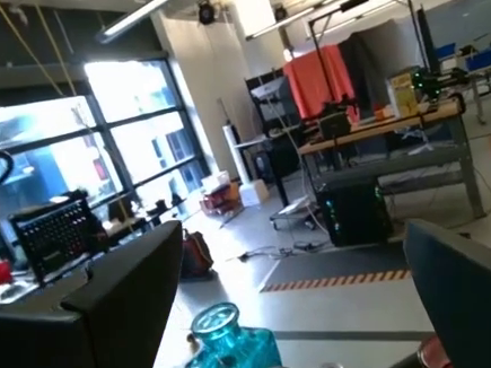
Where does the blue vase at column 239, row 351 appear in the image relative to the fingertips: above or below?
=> below
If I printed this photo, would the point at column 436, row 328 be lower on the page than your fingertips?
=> yes
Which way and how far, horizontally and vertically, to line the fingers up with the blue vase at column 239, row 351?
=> 3.0 cm to the left, then 20.6 cm down
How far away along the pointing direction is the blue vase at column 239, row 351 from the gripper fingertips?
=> 14.9 cm
